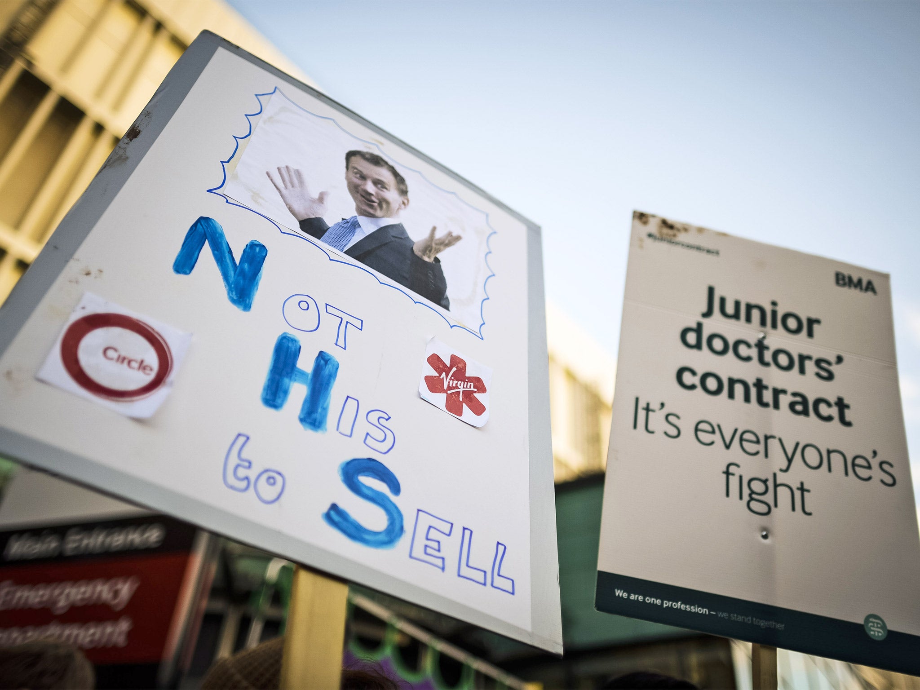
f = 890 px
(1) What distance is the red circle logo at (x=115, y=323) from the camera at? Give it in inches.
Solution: about 34.6 inches
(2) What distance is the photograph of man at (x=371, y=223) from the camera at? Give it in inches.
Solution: about 47.0 inches
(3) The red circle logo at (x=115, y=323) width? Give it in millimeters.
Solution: about 111 millimeters
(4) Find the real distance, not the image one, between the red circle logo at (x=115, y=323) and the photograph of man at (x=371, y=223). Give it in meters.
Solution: about 0.411 meters
